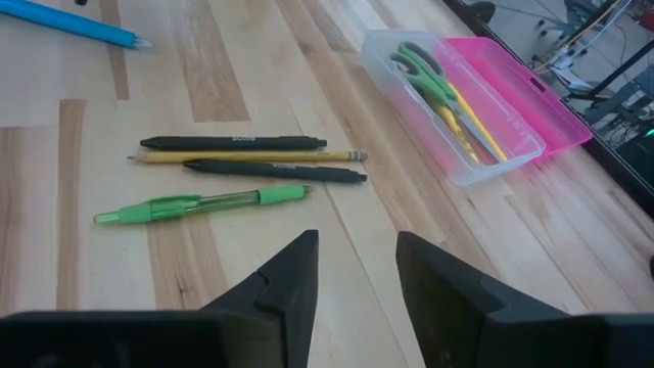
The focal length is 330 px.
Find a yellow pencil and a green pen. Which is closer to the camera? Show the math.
Yellow pencil: at (245, 156), depth ≈ 25.8 cm
Green pen: at (204, 204), depth ≈ 22.0 cm
Comparison: 22.0 < 25.8
Answer: green pen
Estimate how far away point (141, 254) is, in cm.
19.4
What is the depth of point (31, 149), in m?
0.21
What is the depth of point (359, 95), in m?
0.37
